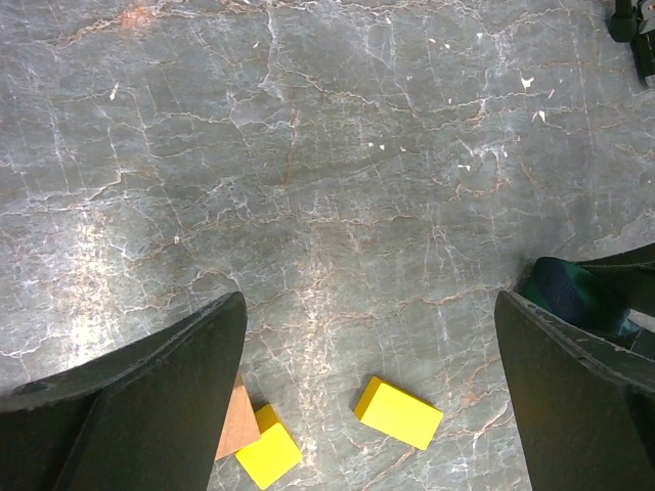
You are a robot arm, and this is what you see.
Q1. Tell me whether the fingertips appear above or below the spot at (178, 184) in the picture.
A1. Below

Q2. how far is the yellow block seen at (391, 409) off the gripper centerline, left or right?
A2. Right 0.011 metres

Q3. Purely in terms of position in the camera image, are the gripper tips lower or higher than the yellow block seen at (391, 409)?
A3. Higher

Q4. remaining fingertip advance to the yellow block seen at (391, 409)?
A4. 0.009 metres

